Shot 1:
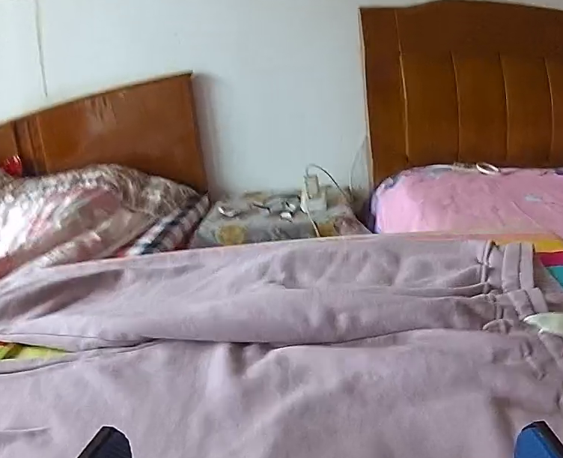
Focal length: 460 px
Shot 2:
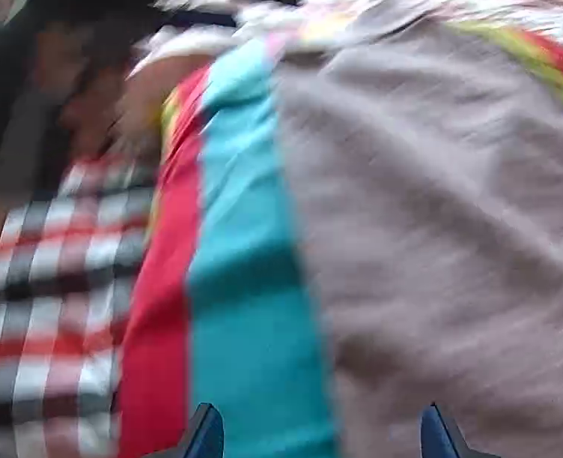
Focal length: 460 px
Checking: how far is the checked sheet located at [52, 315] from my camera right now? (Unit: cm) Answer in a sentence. Relative to the camera, the checked sheet located at [52, 315] sits at a depth of 48 cm.
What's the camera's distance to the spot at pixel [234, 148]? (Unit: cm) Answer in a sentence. The depth of the spot at pixel [234, 148] is 32 cm.
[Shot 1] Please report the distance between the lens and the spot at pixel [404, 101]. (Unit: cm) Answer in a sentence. The depth of the spot at pixel [404, 101] is 147 cm.
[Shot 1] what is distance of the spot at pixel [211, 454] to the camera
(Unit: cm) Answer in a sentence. The image puts the spot at pixel [211, 454] at a depth of 28 cm.
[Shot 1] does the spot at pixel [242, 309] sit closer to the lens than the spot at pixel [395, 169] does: yes
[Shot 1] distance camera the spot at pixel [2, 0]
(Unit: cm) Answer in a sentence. The distance from the camera to the spot at pixel [2, 0] comes out to 157 cm.
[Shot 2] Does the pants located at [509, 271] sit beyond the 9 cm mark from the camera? yes
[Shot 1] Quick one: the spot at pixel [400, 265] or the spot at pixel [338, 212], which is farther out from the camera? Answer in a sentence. Of the spot at pixel [338, 212] and the spot at pixel [400, 265], the more distant from the viewpoint is the spot at pixel [338, 212].
